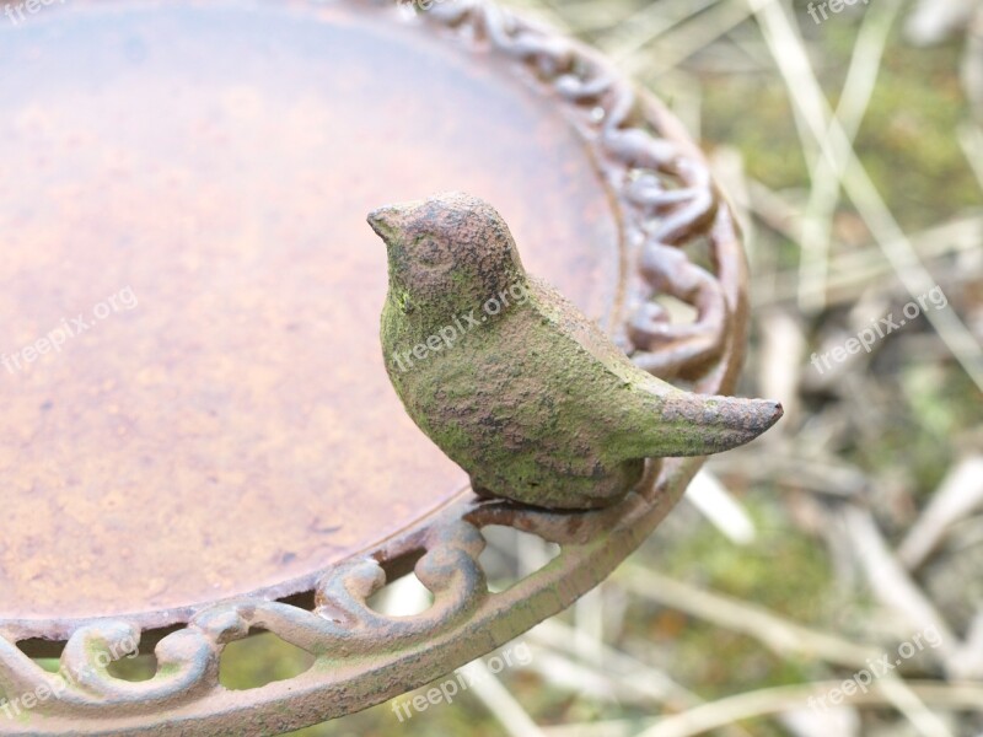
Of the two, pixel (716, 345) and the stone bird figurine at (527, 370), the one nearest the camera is the stone bird figurine at (527, 370).
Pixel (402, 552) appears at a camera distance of 0.378 m.
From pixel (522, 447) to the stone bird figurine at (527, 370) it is 0.017 m.
